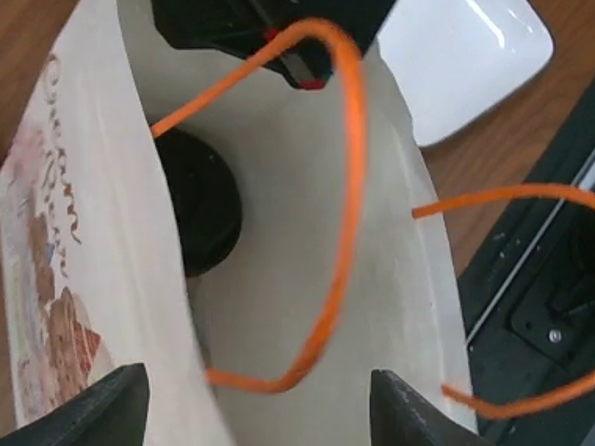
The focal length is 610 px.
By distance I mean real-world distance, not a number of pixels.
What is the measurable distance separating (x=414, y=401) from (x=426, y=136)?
1.252 ft

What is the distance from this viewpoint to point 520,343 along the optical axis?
18.65 inches

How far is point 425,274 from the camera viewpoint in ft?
0.822

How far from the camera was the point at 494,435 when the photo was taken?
1.492ft

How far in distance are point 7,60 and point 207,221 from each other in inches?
10.59

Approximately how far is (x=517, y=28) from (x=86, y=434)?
0.491 m

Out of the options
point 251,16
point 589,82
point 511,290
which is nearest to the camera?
point 251,16

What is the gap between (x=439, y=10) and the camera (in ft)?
1.655

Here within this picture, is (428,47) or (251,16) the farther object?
(428,47)

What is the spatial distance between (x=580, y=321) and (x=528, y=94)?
19.1 centimetres

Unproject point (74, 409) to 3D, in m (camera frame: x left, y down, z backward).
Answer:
(0.041, 0.034, -0.108)

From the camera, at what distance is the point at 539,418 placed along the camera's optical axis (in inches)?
18.08

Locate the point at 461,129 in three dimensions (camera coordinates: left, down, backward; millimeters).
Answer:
(-126, -72, -481)

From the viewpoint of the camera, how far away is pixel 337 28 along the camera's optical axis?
13.9cm

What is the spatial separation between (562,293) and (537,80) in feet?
0.590

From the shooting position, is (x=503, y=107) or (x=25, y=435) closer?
(x=25, y=435)

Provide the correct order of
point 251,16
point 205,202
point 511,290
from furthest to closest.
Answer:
point 511,290 → point 205,202 → point 251,16

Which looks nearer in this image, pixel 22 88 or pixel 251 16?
pixel 251 16

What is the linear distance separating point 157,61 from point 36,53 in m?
0.294

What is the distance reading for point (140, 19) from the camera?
0.733ft

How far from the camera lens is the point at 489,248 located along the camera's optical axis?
49.1cm

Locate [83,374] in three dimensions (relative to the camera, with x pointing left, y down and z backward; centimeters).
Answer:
(8.2, 5.8, -22.8)

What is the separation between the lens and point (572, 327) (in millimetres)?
474
